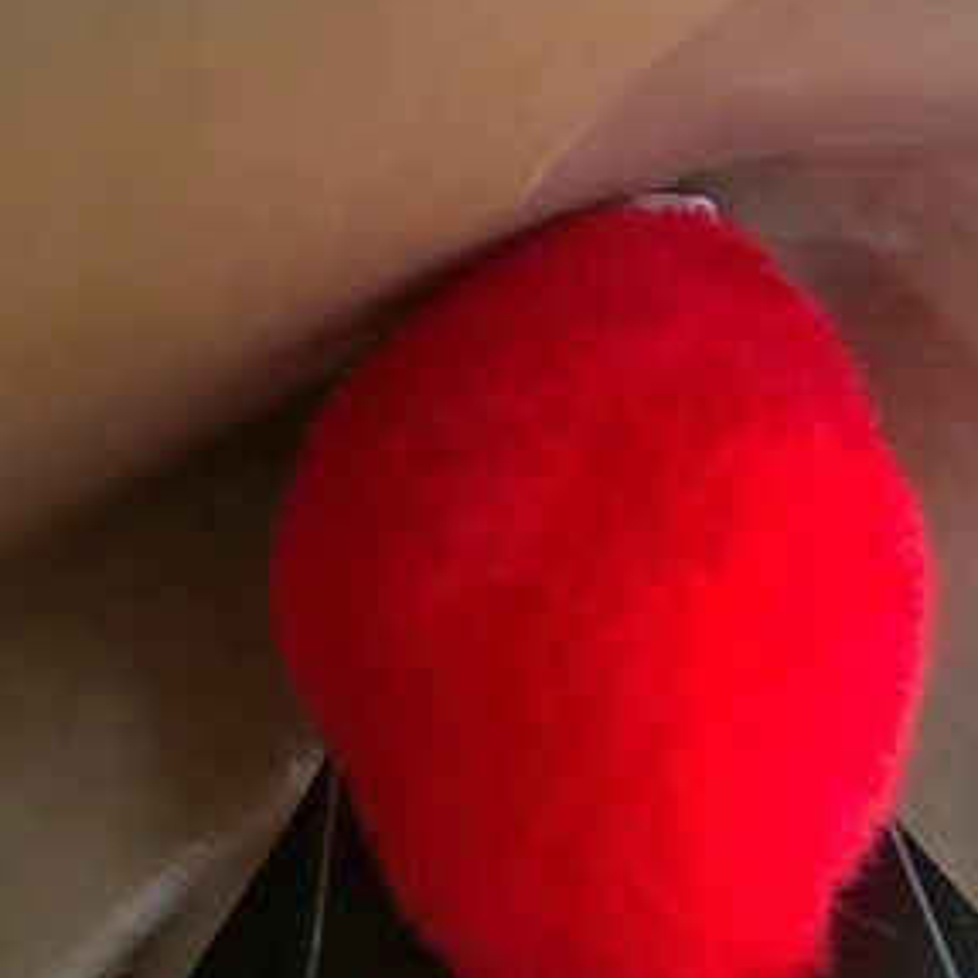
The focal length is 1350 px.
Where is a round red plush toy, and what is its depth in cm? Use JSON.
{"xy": [598, 591], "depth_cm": 6.2}
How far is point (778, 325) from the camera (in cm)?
7.0
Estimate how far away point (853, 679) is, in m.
0.07
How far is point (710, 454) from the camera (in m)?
0.06
